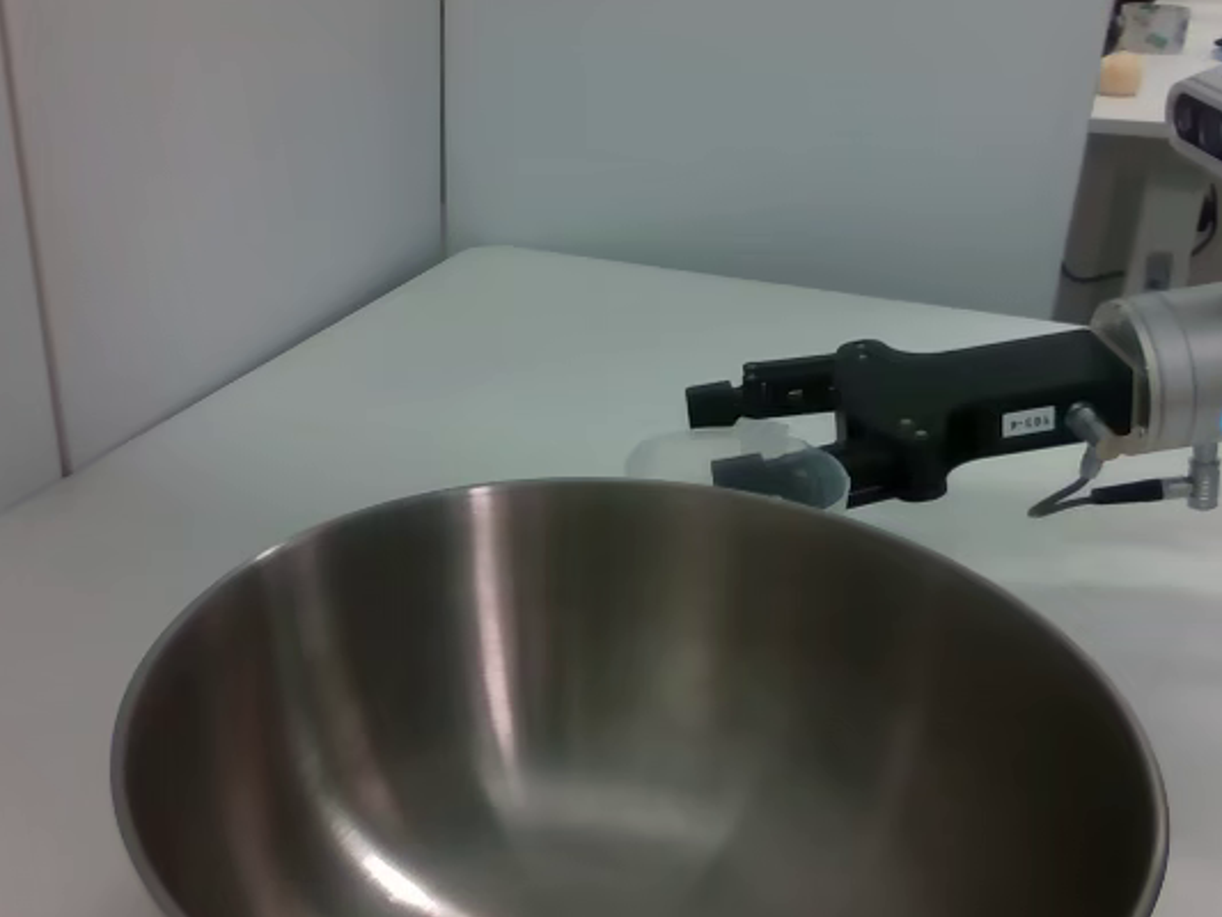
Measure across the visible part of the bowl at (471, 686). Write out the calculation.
True size: about 21.6 cm
Edges: (113, 753), (1152, 753)
Size in the image = 1152 - 113 = 1039 px
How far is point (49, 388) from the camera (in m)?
0.585
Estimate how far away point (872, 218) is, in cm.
85.9
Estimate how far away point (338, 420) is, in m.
0.665
